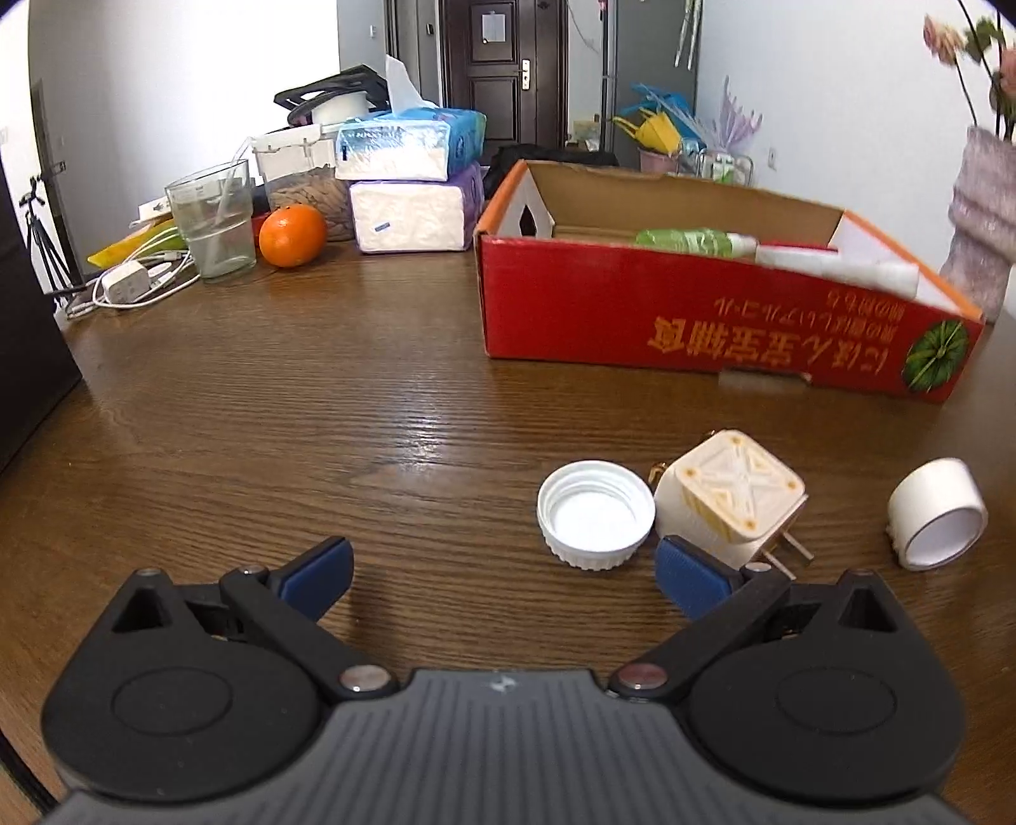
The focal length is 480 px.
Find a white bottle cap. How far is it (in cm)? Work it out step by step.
Position in the image: (594, 508)
Edge pixels: (537, 514), (655, 514)
Apparent span = 655 − 537 = 118 px
True span ≈ 4.1 cm
Depth = focal length × true span ÷ apparent span = 480 × 4.1 ÷ 118 = 16.7 cm
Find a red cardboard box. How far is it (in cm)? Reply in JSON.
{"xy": [569, 287], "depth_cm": 21.8}
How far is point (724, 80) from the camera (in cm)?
171.2
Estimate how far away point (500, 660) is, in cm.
13.3
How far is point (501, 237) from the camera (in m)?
0.206
